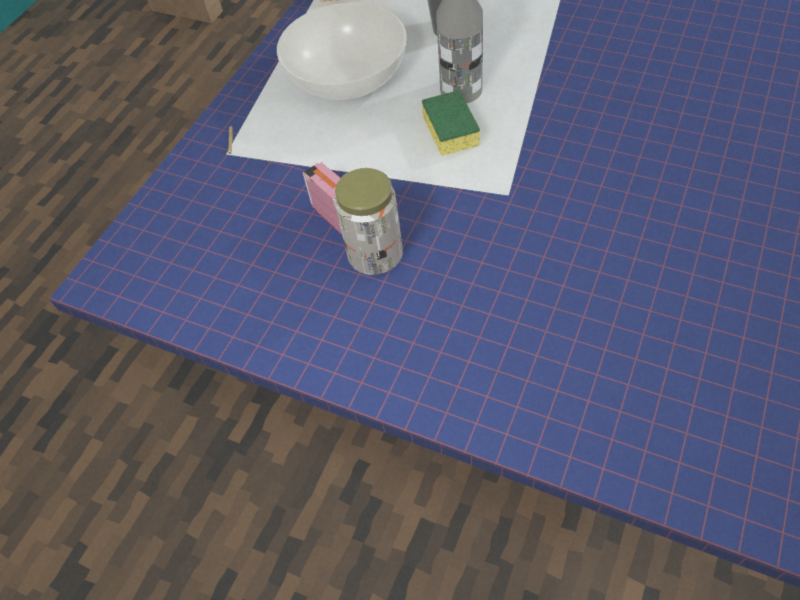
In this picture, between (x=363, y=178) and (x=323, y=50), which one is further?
(x=323, y=50)

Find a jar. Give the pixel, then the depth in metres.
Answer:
(369,220), 0.828 metres

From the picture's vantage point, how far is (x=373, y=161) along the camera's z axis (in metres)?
1.032

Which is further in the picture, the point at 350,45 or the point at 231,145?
the point at 350,45

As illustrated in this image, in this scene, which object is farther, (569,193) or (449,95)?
(449,95)

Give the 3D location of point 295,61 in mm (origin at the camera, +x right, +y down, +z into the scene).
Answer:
(-162, -369, 1129)

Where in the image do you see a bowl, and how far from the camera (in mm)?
(342,50), 1166 mm

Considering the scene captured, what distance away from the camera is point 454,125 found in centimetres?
101.1

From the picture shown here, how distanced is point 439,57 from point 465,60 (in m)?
0.043

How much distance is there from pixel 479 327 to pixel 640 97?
0.460 meters

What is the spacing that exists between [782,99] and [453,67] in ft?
1.533

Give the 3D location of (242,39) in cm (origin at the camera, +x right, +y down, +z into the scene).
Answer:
(-57.7, -95.4, 267.1)

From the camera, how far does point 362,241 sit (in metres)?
0.858

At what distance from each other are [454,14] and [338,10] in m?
0.256

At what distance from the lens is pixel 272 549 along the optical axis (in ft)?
5.255

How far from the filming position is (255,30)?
269.6 centimetres

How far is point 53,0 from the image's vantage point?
2.929 m

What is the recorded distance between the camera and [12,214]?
2.261 m

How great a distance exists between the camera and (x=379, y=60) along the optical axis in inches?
45.07
